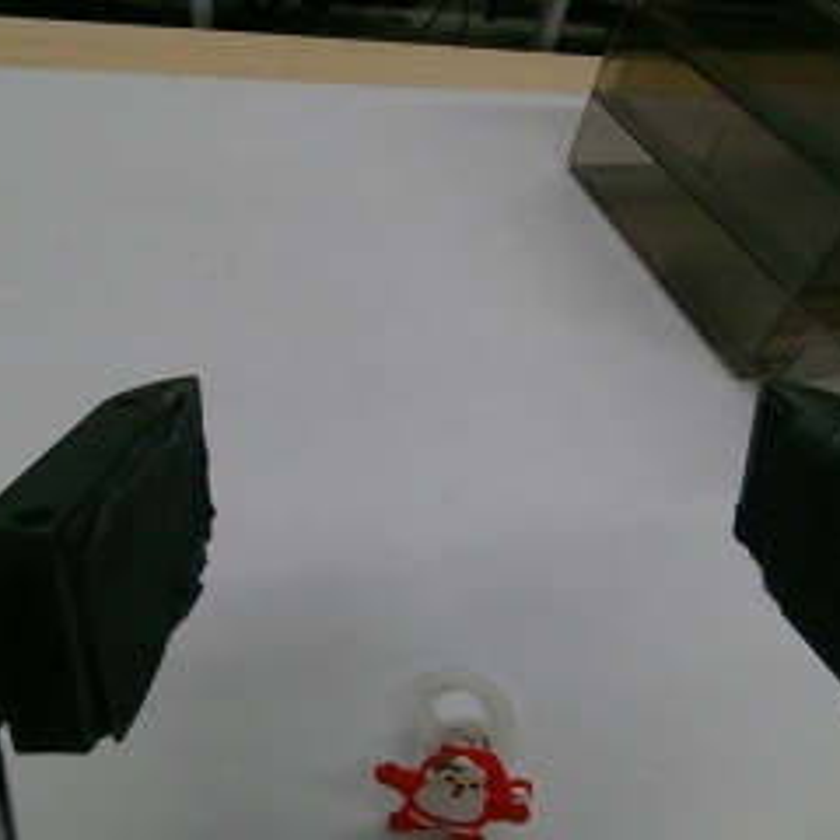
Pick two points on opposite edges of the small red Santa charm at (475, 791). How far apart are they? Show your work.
Physical size ≈ 2.4 cm
Edges: (400, 791), (530, 791)
Size in pixels = 530 − 400 = 130 px
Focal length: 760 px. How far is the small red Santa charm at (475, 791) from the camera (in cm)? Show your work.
Distance = focal length × physical size / size in pixels = 760 × 2.4 / 130 = 14.0 cm
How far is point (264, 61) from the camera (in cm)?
38.5
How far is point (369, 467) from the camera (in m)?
0.202
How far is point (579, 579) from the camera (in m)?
0.191
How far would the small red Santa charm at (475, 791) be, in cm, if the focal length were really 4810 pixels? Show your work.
Distance = focal length × physical size / size in pixels = 4810 × 2.4 / 130 = 88.8 cm
